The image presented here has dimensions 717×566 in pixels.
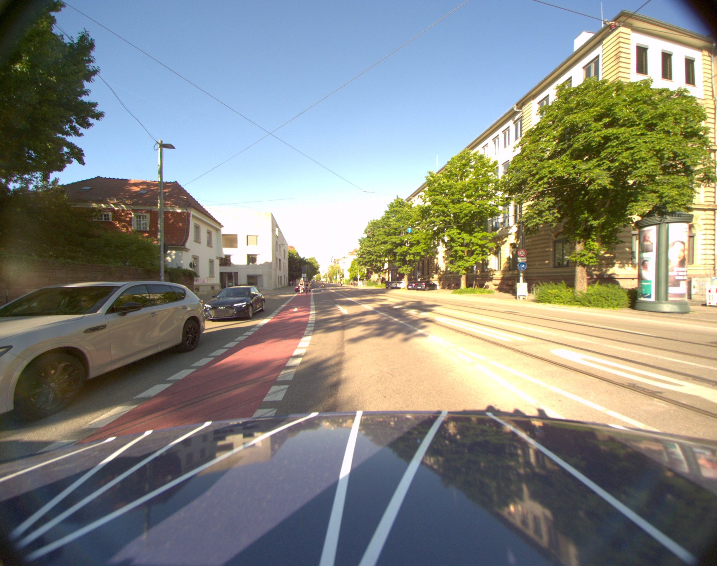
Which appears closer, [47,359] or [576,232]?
[47,359]

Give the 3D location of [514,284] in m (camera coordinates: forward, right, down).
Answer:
(26.79, 16.44, -0.11)

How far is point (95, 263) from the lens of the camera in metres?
12.2

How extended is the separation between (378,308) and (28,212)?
1720 cm

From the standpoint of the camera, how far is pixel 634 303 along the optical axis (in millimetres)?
13159

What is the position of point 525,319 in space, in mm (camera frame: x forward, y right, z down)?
(10249, 6753, 1391)

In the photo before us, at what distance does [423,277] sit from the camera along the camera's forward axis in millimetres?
48813

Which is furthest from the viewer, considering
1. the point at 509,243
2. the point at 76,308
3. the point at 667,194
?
the point at 509,243

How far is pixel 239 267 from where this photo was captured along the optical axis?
43.4 m

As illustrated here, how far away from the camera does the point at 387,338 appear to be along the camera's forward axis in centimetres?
726

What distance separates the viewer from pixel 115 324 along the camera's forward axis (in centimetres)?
400

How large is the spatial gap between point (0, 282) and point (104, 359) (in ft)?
28.8

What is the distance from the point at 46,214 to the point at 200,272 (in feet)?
44.5

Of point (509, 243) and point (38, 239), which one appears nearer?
point (38, 239)

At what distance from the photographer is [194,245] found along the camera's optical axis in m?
23.5

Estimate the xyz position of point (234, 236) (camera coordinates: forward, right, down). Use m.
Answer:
(46.31, -23.09, -8.97)

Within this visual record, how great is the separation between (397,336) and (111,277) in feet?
47.4

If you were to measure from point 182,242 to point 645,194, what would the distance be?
99.1 ft

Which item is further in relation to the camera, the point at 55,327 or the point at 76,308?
the point at 76,308

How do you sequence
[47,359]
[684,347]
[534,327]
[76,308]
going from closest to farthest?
[47,359], [76,308], [684,347], [534,327]

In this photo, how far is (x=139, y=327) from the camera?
176 inches

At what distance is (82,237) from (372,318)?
49.5ft

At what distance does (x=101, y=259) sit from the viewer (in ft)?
44.9
